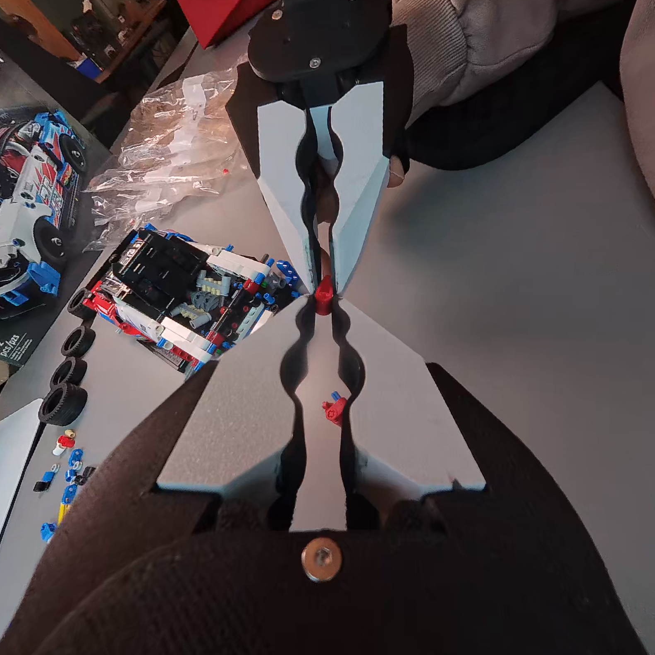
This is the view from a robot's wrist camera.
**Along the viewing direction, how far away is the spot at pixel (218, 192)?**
456 millimeters

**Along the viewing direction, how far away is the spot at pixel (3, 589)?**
270 millimeters

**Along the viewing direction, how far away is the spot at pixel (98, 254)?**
570 millimeters

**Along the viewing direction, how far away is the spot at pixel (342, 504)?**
180 millimeters

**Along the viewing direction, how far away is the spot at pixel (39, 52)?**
1113 millimeters

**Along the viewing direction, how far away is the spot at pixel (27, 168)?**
488 millimeters

